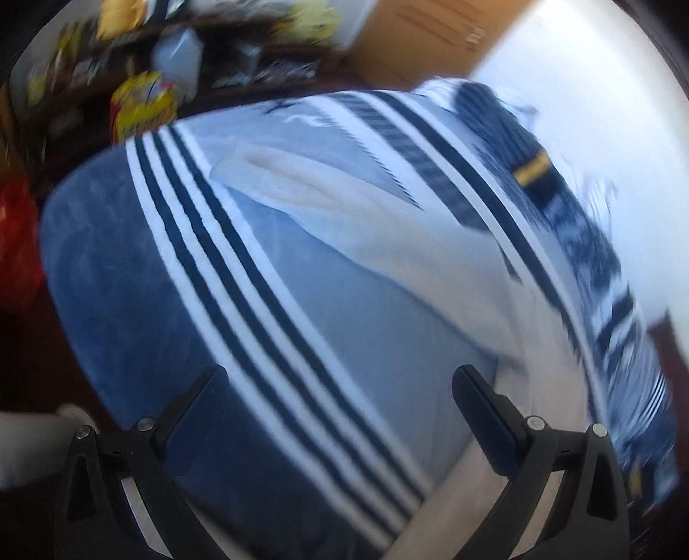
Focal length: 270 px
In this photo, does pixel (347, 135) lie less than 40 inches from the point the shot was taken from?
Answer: Yep
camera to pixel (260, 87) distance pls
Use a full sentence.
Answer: Seen from the camera, pixel (260, 87) lies at a depth of 40.3 inches.
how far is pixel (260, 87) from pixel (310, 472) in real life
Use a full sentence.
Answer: A straight line from pixel (310, 472) to pixel (260, 87) would be 59.7 inches long.
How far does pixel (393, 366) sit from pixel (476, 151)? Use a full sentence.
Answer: Measured point to point, pixel (476, 151) and pixel (393, 366) are 27.9 inches apart.
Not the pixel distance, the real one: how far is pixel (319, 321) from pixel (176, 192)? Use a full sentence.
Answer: The direct distance between pixel (319, 321) and pixel (176, 192) works out to 8.1 inches.
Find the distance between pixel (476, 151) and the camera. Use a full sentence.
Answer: From where the picture was taken, pixel (476, 151) is about 25.0 inches away.
